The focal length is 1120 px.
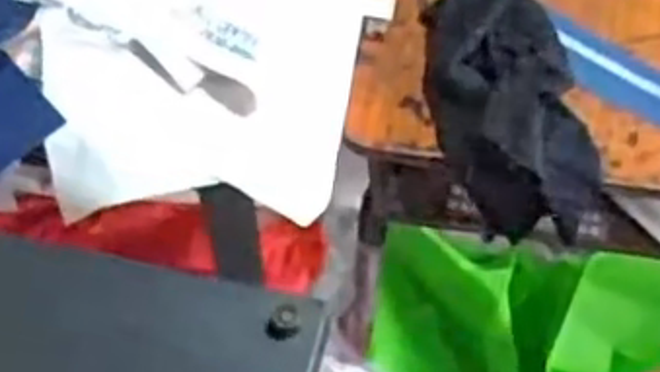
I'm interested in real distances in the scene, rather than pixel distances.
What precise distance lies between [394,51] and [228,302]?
0.36m

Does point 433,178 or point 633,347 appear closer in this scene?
point 433,178

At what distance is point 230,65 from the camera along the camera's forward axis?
0.85 metres

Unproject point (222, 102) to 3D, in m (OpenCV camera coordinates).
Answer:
(-0.081, -0.063, 0.852)

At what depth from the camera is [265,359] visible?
2.059 ft

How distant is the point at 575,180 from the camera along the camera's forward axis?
0.87 metres

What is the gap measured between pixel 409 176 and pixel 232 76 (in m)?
0.17

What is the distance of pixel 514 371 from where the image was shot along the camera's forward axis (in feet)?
4.52

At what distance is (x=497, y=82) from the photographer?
0.87 meters

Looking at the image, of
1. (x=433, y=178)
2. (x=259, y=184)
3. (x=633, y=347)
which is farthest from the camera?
(x=633, y=347)

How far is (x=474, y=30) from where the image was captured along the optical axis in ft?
2.89

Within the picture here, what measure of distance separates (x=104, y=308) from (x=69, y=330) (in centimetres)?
2.2

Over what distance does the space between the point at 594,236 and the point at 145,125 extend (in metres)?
0.39

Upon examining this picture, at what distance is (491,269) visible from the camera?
53.85 inches

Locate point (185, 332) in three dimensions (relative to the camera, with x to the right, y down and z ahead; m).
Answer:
(-0.080, 0.081, 0.623)

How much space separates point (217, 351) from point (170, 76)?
1.000ft

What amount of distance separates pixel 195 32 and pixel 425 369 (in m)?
0.64

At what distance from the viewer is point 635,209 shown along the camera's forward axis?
3.059 ft

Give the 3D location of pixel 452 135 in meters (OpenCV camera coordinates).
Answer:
(0.094, -0.039, 0.864)

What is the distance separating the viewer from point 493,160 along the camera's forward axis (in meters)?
0.87

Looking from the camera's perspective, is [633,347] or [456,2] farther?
[633,347]

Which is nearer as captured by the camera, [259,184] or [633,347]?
[259,184]

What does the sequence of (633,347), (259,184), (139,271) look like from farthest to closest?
(633,347) > (259,184) > (139,271)
